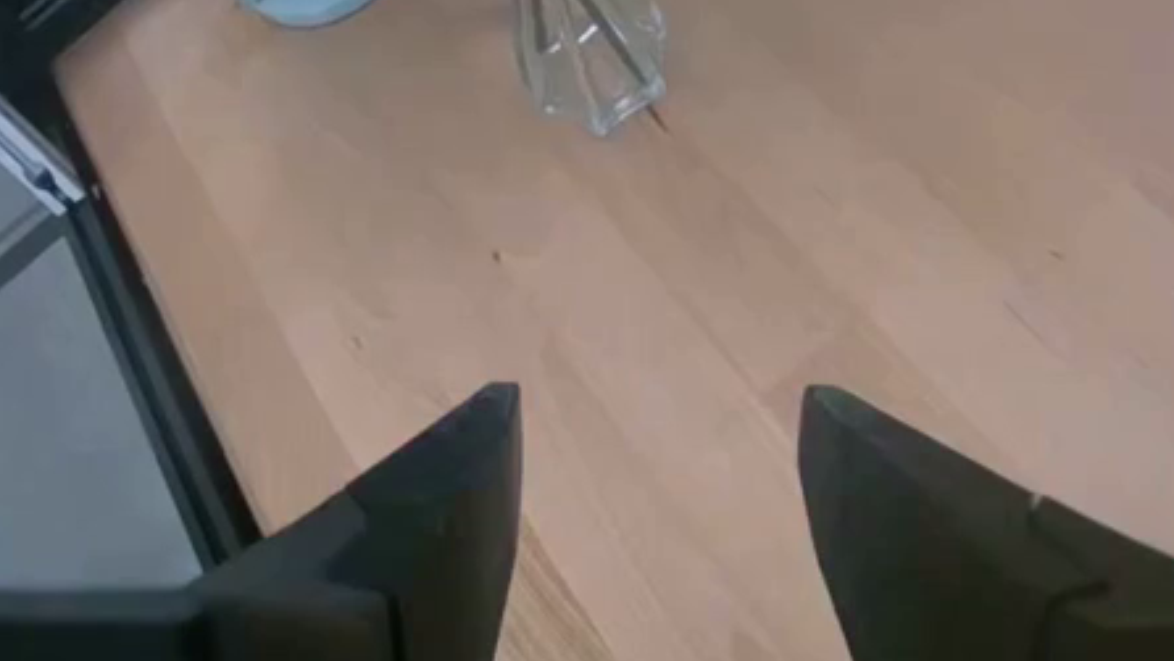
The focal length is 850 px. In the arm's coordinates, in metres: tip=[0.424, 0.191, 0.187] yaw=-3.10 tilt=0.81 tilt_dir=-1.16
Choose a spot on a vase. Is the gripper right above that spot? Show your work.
Vase: pixel (585, 14)
Spot straight below the gripper: (815, 550)
Gap right in the picture: about -0.076 m
Gap up in the picture: about 0.228 m
Picture right, in the arm's axes = (cos(yaw), sin(yaw)) = (cos(-3.10), sin(-3.10)) = (-0.999, -0.042)
Picture up, in the arm's axes = (-sin(yaw), cos(yaw)) = (0.042, -0.999)
Move = gap right * picture right + gap up * picture up = -0.076 * (-0.999, -0.042) + 0.228 * (0.042, -0.999) = (0.085, -0.225) m
Target = tip + move = (0.424, 0.191) + (0.085, -0.225) = (0.509, -0.034) m
Distance to move = sqrt(0.085^2 + (-0.225)^2) = 0.241 m
Lined up (within 0.02 m)? 0.241 >= 0.02, so no
